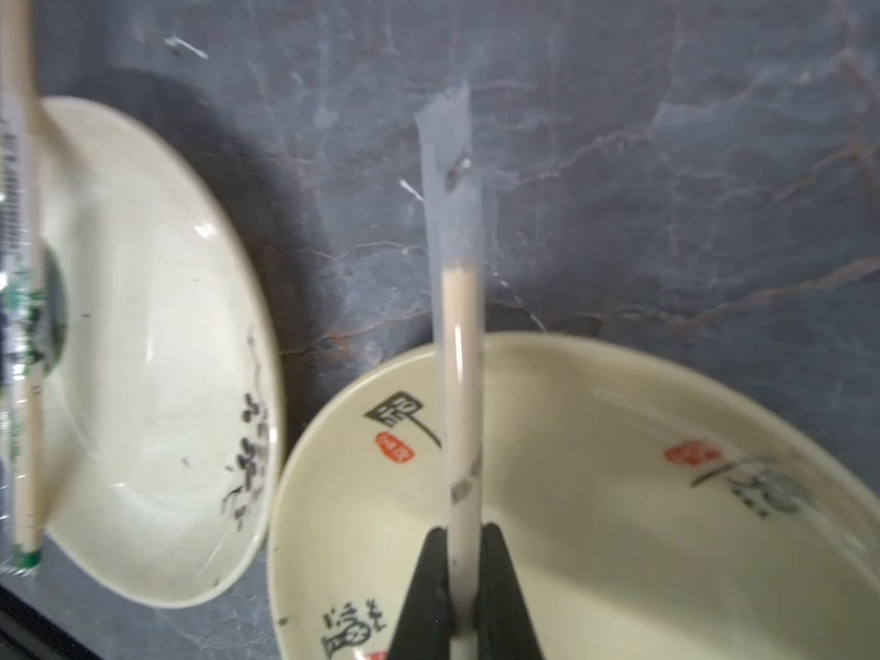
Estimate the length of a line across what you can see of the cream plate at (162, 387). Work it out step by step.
True size ≈ 13.5 cm
Opposite edges: (161, 141), (165, 607)
Size in the image = sqrt((165 - 161)^2 + (607 - 141)^2) = 466 px
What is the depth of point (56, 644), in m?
0.22
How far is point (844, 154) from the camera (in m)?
0.07
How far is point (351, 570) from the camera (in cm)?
12.5
